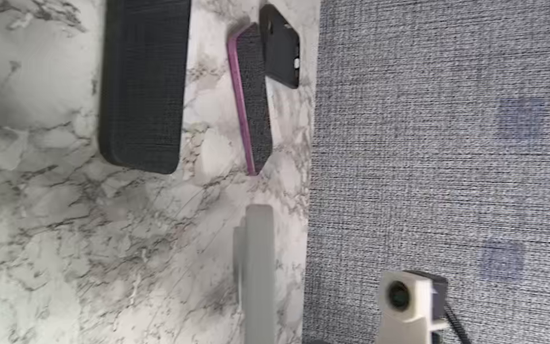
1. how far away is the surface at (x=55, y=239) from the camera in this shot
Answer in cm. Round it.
20 centimetres.
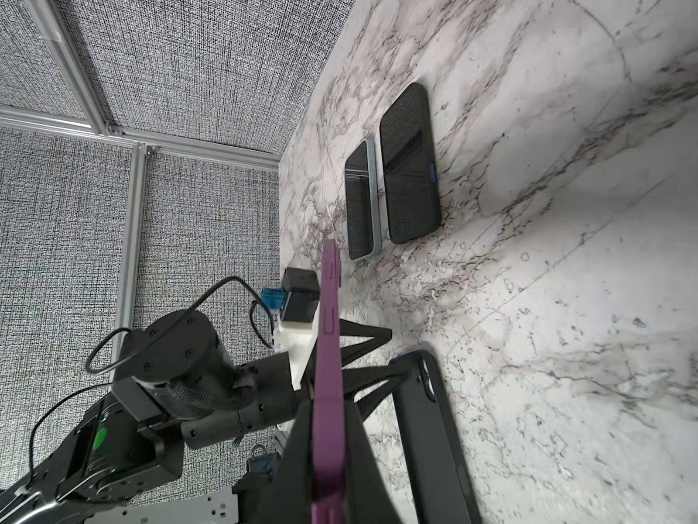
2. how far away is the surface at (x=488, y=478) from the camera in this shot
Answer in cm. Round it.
23 centimetres.
